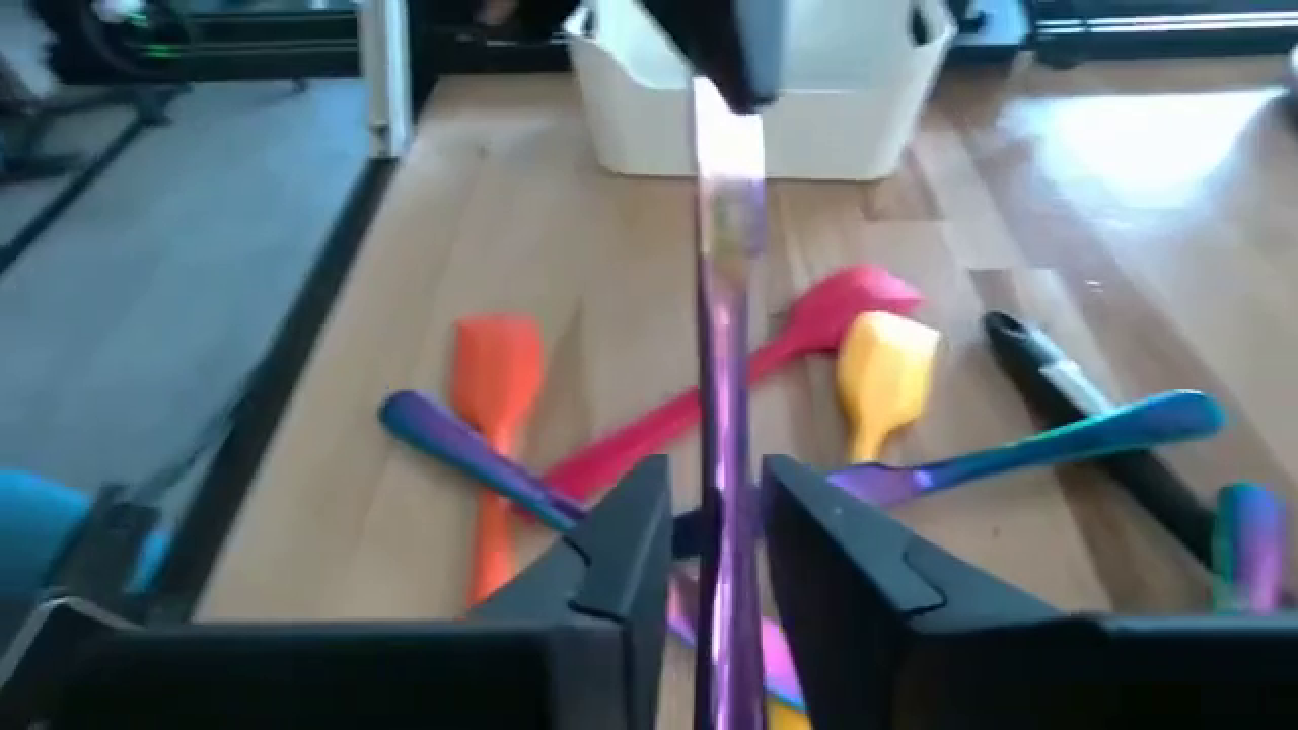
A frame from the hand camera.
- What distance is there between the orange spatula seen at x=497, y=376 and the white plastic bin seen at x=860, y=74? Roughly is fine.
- ~32 cm
